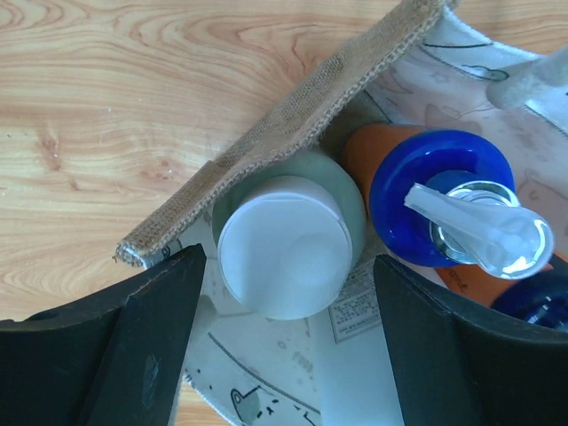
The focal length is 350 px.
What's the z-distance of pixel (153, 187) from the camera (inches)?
About 10.8 inches.
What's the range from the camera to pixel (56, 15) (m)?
0.244 meters, roughly.
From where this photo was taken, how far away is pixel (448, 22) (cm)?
Maybe 10.3 centimeters.
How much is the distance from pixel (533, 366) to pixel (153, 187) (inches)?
Approximately 10.6 inches.
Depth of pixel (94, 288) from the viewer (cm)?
30.1 centimeters.
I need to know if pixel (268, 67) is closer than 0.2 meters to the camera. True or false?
false
